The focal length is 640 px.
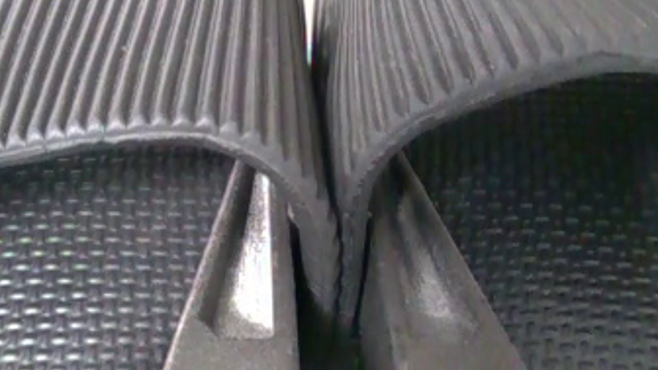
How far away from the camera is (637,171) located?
12.3 cm

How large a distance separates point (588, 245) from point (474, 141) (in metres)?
0.03

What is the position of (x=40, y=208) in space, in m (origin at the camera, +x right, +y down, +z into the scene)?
(-0.051, 0.004, 0.109)

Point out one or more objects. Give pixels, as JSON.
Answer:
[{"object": "black slippers", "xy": [100, 81]}]

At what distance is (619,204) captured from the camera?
0.393 ft

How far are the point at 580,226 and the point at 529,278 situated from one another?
0.01 metres

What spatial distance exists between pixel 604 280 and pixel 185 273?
0.07 m

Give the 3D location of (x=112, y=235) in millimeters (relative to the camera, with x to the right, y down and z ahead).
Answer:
(-37, 9, 107)

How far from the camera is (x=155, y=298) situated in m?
0.10

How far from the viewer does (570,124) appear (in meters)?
0.12

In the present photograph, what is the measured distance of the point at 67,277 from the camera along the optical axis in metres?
0.10

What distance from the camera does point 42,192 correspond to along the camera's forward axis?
11.0 cm

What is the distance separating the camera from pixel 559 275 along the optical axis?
0.11 metres

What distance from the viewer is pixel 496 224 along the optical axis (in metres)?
0.12
